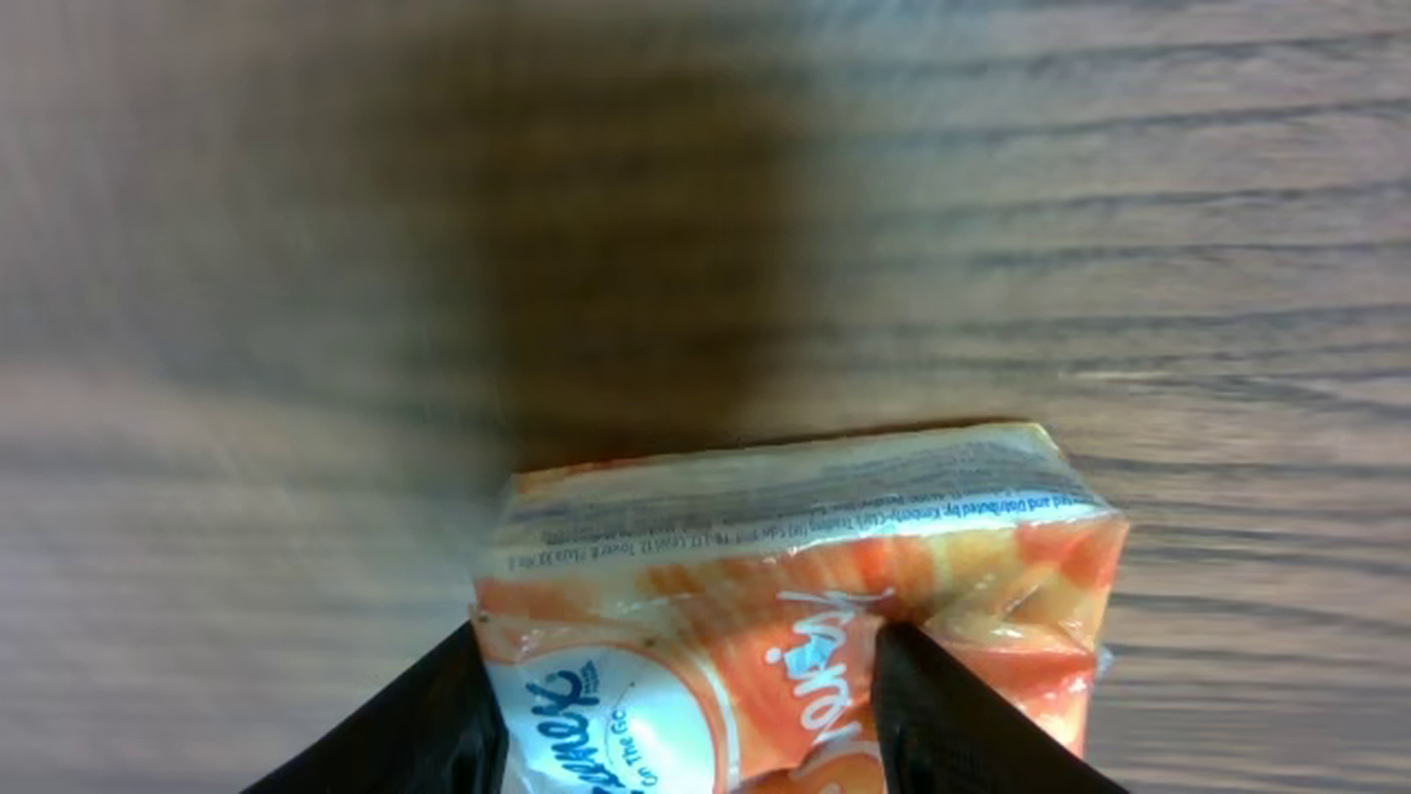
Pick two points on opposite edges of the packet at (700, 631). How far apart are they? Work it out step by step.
Physical size ≈ 7.7 cm
Edge pixels: (482, 653), (1107, 591)
Size in the image = sqrt((1107 - 482)^2 + (653 - 591)^2) = 628 px
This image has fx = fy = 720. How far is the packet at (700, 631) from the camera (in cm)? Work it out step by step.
Distance from the camera = focal length * physical size / size in the image = 720 * 7.7 / 628 = 8.8 cm
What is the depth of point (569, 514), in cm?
9.0
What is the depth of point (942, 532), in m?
0.084
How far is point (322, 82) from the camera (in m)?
0.083
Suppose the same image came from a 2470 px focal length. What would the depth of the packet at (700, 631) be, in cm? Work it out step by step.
Distance from the camera = focal length * physical size / size in the image = 2470 * 7.7 / 628 = 30.3 cm
